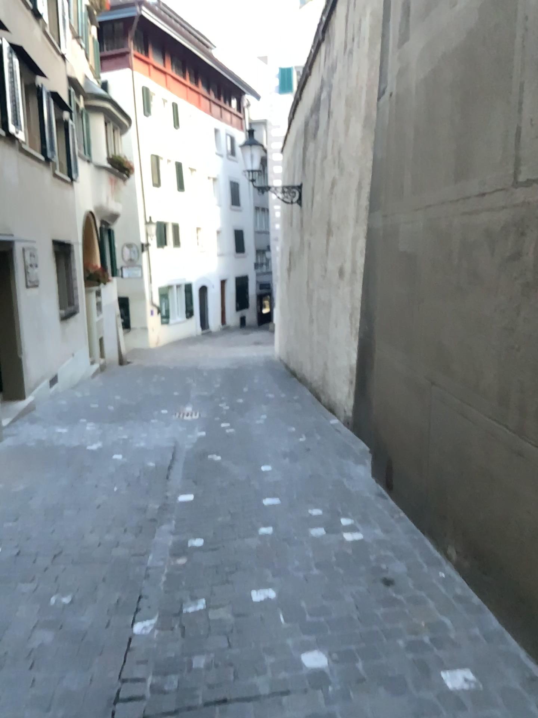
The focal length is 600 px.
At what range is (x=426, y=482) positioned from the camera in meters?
3.24

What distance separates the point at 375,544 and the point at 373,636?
927 millimetres

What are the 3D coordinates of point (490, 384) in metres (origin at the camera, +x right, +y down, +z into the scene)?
(0.90, 0.13, 2.43)

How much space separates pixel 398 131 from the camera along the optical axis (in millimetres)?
3652

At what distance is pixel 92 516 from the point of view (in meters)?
3.74

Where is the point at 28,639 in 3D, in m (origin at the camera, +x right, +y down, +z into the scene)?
(-0.94, 1.13, 2.37)

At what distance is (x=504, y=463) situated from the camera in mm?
2305

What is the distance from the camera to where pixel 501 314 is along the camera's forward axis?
91.4 inches

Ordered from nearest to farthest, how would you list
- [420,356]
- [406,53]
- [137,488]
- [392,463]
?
[420,356], [406,53], [392,463], [137,488]

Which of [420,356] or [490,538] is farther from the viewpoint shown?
[420,356]

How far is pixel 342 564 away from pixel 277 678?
3.10ft

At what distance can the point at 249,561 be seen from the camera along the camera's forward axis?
306 cm

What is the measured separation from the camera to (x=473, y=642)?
7.27ft

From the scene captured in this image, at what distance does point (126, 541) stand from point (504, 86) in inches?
113

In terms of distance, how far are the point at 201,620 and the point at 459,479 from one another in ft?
4.25

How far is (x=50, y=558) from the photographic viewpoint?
313 centimetres

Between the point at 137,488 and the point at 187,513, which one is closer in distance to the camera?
the point at 187,513

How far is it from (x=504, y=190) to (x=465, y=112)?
58 cm

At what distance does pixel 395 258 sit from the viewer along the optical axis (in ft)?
12.3

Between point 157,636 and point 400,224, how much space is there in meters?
2.56

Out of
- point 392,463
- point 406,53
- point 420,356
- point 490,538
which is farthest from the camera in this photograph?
point 392,463

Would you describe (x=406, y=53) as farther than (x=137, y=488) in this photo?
No

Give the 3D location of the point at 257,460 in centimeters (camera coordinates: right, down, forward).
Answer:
(-8, 88, 486)
